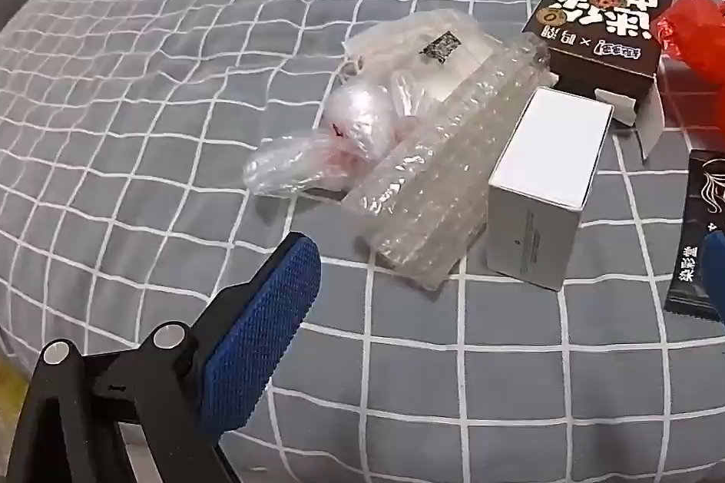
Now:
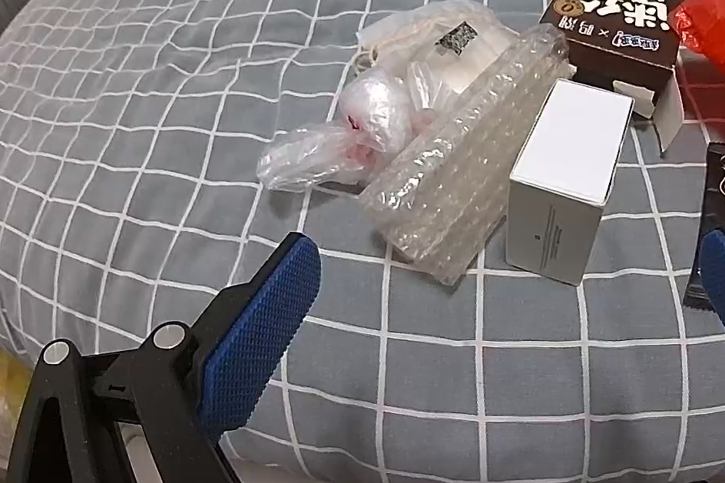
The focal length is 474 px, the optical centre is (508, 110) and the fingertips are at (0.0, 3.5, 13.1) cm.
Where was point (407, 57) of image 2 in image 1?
[391, 66]
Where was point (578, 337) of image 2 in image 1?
[559, 342]
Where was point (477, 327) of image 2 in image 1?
[459, 331]
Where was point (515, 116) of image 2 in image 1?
[496, 123]
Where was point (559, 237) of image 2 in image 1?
[538, 242]
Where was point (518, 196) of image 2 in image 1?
[497, 201]
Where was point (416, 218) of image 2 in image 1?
[398, 223]
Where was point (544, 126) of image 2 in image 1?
[524, 133]
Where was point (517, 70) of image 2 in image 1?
[498, 78]
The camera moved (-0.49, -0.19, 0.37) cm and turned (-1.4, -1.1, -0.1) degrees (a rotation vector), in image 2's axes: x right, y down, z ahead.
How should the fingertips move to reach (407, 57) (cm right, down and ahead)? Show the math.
Match in image 1: (391, 66)
Lens distortion: small
With the camera's turn undone = (391, 66) rotated by (1.4, 1.1, 0.1) degrees = (400, 54)
Disparity in x = 400 − 407 = -7 px, too small to triangulate
Depth ≈ 29.7 cm
Right of the camera ≈ -6.5 cm
Down from the camera ≈ -3.3 cm
Offset = (right, down, depth) − fingertips = (-6.5, -3.3, 29.7) − (0.0, 3.5, 13.1) = (-6.5, -6.8, 16.6) cm
Between the fingers? no
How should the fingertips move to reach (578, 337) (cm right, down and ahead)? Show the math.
Match in image 1: (559, 342)
Lens distortion: too large to triangulate
Depth ≈ 20.4 cm
Right of the camera ≈ 3.3 cm
Down from the camera ≈ 10.7 cm
Offset = (right, down, depth) − fingertips = (3.3, 10.7, 20.4) − (0.0, 3.5, 13.1) = (3.3, 7.2, 7.3) cm
Between the fingers? no
